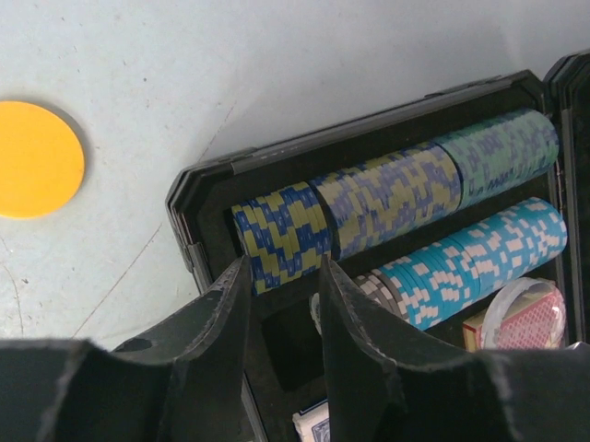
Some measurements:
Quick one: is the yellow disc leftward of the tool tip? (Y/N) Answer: Y
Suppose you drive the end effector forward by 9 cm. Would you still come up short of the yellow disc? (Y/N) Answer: N
